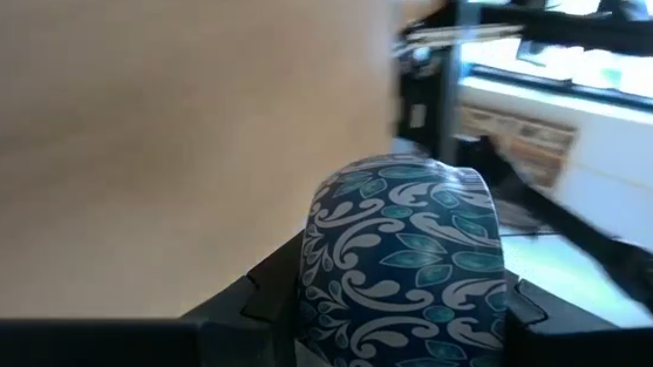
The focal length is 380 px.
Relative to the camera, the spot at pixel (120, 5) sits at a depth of 8 centimeters.
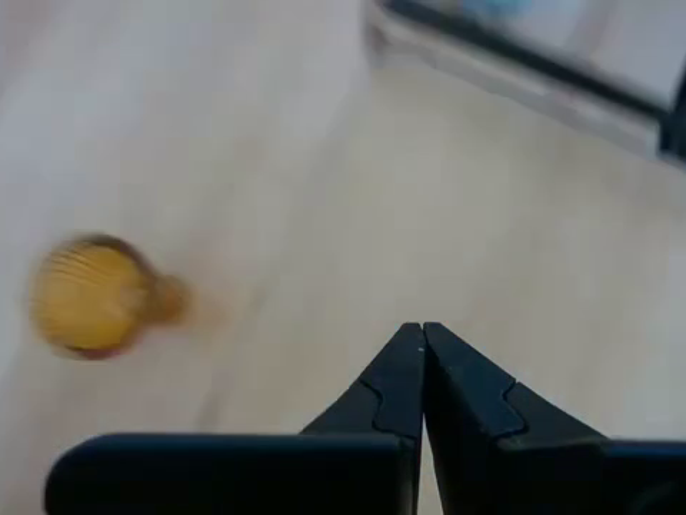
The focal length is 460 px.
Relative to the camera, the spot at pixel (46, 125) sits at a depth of 37 centimeters.
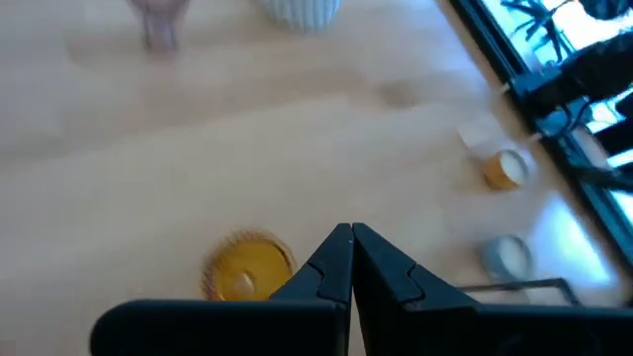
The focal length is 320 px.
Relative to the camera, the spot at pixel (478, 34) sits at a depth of 63 centimeters.
